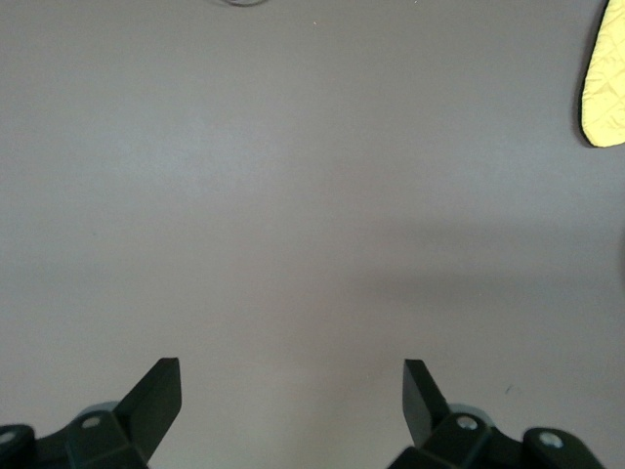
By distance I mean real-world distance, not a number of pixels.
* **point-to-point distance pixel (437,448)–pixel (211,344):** 61.1 centimetres
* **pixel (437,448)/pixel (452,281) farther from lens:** pixel (452,281)
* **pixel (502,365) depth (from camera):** 64.8 centimetres
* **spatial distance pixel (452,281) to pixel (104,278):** 58.5 centimetres
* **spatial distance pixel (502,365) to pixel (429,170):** 36.0 centimetres
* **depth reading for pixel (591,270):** 62.3 centimetres
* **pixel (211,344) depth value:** 65.0 centimetres
